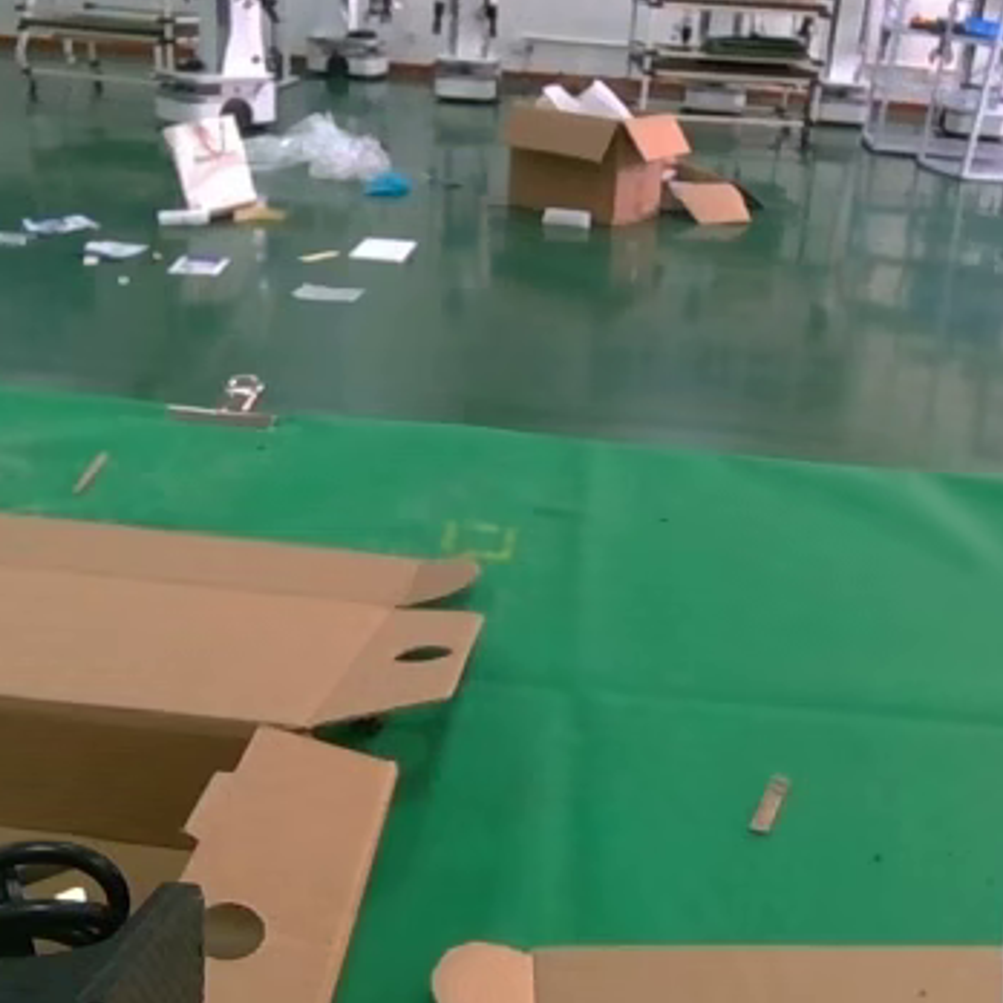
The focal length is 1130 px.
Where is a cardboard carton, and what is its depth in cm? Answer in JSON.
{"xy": [595, 165], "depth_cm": 413.8}
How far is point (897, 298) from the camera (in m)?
3.751
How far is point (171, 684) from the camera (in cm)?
42.6
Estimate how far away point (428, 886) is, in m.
0.398
